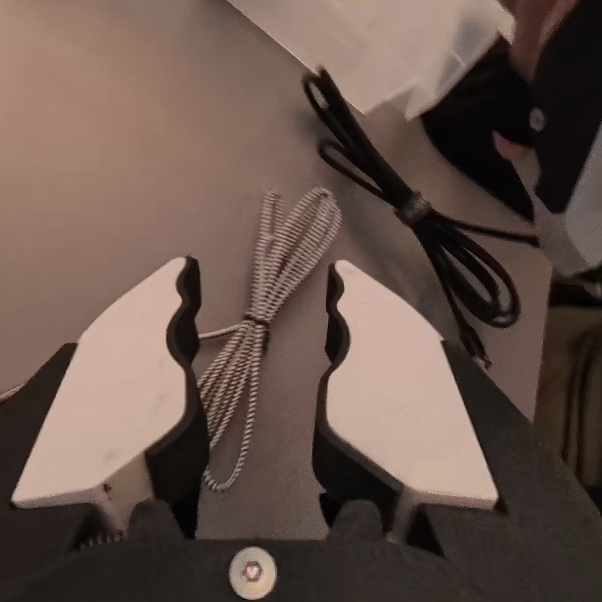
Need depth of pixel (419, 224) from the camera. The camera is 10.2 inches from pixel (419, 224).
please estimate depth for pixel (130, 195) Depth: 7.8 inches.
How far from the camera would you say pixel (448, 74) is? 9.0 inches, roughly.
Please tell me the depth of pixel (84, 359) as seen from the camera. Close to 3.3 inches.
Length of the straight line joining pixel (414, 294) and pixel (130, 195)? 7.8 inches or so.
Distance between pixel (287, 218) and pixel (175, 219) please The distance is about 2.7 inches.
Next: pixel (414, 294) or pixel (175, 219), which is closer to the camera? Pixel (175, 219), it seems.
